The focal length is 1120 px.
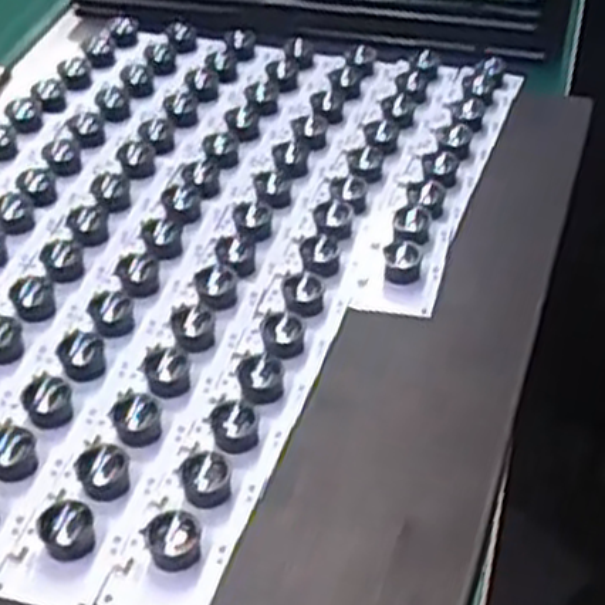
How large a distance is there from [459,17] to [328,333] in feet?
1.122

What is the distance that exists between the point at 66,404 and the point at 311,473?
12.0cm

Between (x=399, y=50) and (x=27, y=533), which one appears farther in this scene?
(x=399, y=50)

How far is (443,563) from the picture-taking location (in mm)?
457

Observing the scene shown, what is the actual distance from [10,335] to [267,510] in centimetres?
16.9

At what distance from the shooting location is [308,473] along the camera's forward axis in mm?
494

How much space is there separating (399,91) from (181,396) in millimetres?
294

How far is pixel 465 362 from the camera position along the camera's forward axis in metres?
0.570

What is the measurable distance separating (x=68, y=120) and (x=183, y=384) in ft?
0.876

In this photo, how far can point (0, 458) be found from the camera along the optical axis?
19.42 inches

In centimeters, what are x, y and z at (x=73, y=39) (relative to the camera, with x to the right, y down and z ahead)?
(-17.3, -20.0, 87.2)

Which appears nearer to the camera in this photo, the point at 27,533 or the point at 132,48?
the point at 27,533

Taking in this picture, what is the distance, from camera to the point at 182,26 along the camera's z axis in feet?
2.662

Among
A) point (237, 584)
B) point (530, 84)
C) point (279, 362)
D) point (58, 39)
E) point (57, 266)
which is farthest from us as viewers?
point (58, 39)

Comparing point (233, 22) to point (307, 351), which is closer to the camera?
point (307, 351)

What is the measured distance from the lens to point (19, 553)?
471mm

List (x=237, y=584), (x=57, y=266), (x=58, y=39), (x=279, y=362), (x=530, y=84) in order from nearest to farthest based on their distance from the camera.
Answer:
(x=237, y=584) < (x=279, y=362) < (x=57, y=266) < (x=530, y=84) < (x=58, y=39)

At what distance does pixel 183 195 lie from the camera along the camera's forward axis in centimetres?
64.4

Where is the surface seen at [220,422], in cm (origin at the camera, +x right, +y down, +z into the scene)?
(-3.7, 5.5, 51.3)

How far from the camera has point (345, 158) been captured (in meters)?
0.682

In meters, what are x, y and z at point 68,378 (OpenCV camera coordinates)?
(-0.110, 0.036, 0.540)

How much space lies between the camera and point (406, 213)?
2.022ft
